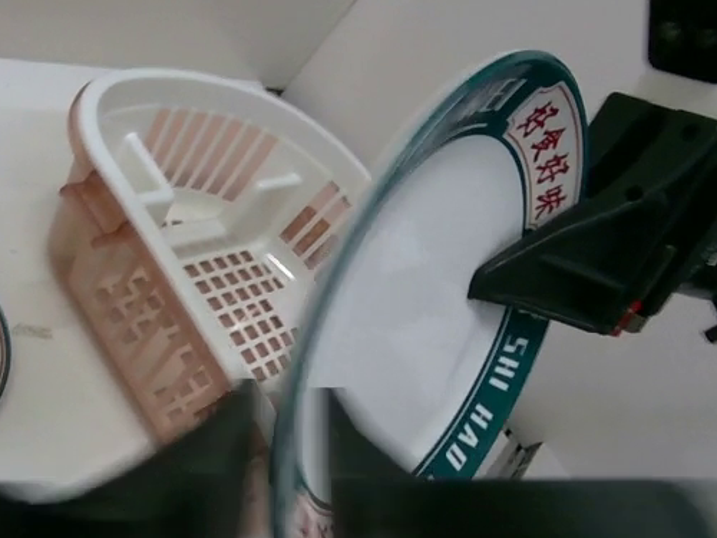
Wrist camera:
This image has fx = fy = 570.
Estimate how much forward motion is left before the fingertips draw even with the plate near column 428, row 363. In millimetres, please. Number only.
56

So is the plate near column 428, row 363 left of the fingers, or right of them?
right

